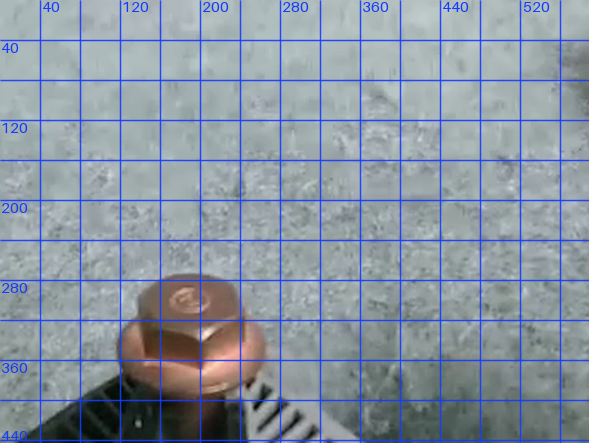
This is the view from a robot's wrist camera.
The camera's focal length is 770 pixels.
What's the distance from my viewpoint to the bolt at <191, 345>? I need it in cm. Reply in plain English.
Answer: Approximately 9.8 centimeters.
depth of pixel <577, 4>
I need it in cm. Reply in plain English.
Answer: Somewhere near 36.5 centimeters.
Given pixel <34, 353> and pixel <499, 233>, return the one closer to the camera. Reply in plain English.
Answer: Should be pixel <34, 353>.
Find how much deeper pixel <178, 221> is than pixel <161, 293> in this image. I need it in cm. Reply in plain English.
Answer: 16.4 centimeters farther.
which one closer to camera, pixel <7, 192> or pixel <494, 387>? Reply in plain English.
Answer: Closer: pixel <494, 387>
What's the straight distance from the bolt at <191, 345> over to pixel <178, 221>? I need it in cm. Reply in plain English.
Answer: That's roughly 17.3 centimeters.
